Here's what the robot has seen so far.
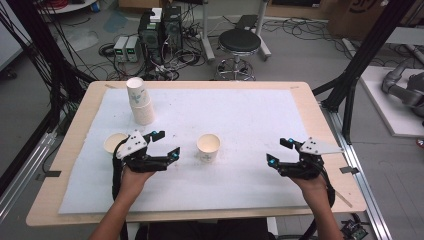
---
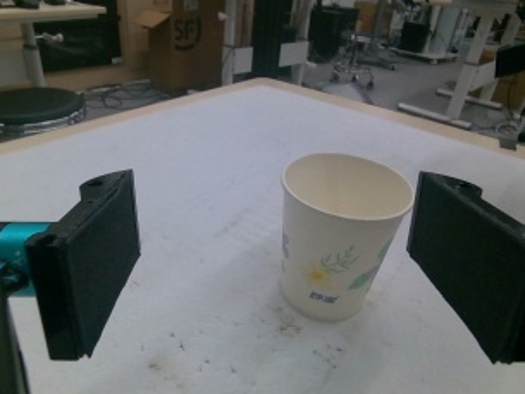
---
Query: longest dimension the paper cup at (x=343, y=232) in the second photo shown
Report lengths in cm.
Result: 9.7 cm.
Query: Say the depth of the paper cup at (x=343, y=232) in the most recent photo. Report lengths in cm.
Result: 17.7 cm.
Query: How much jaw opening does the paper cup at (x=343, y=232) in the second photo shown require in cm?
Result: 5.7 cm.
